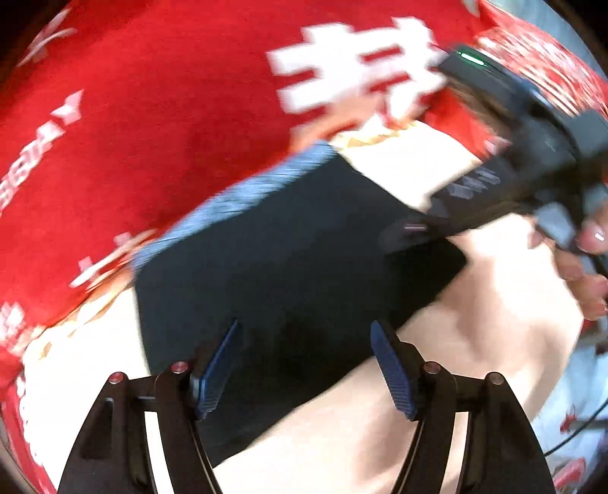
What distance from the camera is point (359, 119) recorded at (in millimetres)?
275

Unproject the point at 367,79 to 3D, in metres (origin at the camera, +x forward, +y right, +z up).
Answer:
(0.225, 0.078, 0.222)

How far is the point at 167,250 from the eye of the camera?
0.217m

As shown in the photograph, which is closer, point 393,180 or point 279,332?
point 279,332

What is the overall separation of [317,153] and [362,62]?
13.4cm

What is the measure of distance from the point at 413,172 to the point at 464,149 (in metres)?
0.142

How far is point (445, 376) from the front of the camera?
6.5 cm

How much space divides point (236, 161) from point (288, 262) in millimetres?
125

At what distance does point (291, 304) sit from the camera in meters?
0.191

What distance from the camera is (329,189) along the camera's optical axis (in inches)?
9.29

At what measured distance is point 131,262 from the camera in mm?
222

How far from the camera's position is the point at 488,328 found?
0.178 meters

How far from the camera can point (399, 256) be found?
204 mm

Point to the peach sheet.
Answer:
(494, 342)

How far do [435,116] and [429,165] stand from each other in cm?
16.4

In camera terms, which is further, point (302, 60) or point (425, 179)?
point (425, 179)

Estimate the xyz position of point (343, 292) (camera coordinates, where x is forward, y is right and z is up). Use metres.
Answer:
(0.194, 0.032, -0.030)
